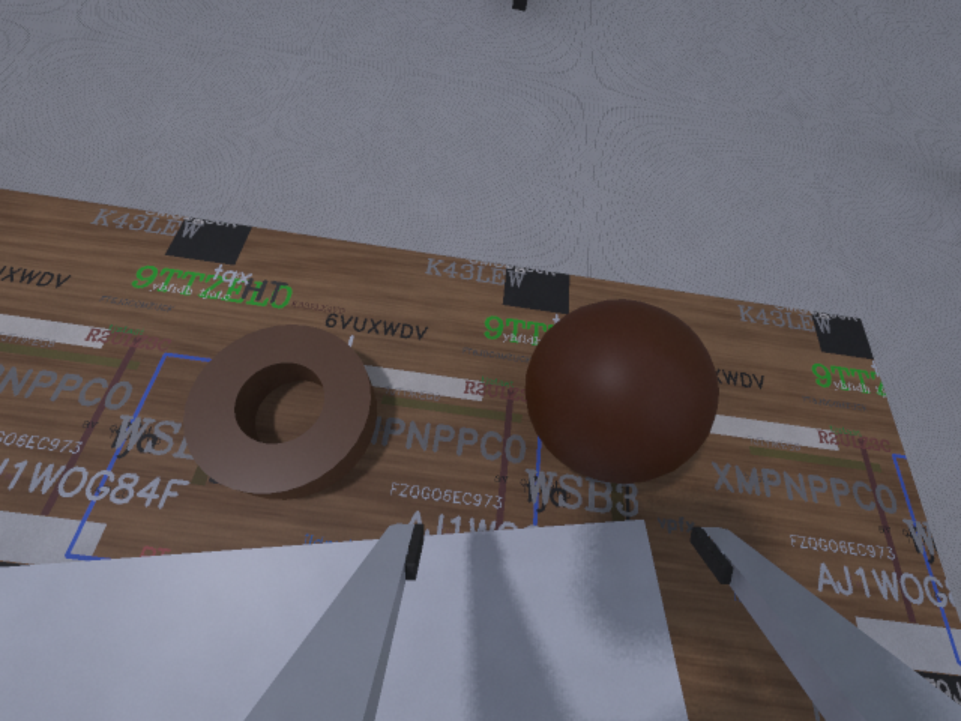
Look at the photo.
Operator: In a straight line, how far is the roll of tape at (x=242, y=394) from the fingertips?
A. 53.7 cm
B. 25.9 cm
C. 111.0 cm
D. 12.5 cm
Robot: D
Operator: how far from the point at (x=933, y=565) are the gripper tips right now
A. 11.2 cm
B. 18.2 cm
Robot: B
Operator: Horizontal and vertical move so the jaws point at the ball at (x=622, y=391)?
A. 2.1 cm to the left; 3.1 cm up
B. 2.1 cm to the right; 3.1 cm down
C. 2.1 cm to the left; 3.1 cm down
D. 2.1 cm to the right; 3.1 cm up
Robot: D
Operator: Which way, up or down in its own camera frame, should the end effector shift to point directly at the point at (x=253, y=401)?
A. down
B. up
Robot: B
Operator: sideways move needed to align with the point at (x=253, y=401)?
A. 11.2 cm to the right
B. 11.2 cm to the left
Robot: B
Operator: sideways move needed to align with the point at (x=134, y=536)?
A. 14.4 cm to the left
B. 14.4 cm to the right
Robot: A
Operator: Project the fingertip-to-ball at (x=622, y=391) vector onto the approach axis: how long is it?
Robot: 2.2 cm
